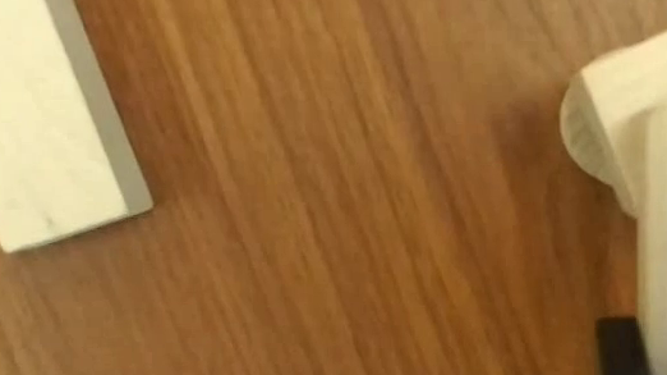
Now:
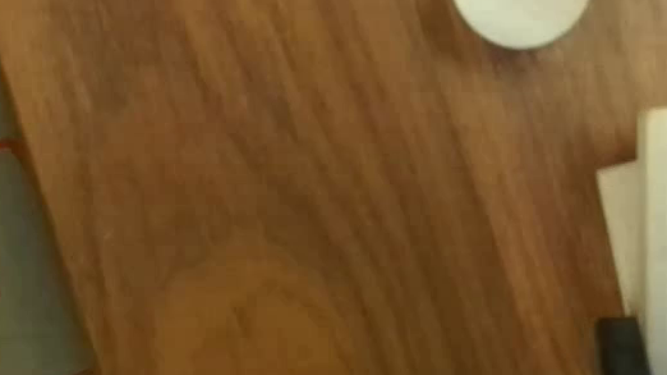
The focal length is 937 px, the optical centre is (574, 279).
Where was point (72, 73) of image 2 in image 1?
out of view
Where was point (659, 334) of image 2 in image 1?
moved
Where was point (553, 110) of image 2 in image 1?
out of view
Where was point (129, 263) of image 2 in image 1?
out of view
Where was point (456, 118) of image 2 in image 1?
out of view
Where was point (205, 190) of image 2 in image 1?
out of view
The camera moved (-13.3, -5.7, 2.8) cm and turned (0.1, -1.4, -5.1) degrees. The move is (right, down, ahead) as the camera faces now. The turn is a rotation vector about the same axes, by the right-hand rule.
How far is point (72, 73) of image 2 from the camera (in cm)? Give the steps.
Same point in image 1: out of view, so can't triangulate
Depth by eye ≈ 18.2 cm
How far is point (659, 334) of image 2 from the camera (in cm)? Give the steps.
Same point in image 1: it moved, so can't triangulate
Depth by eye ≈ 15.9 cm
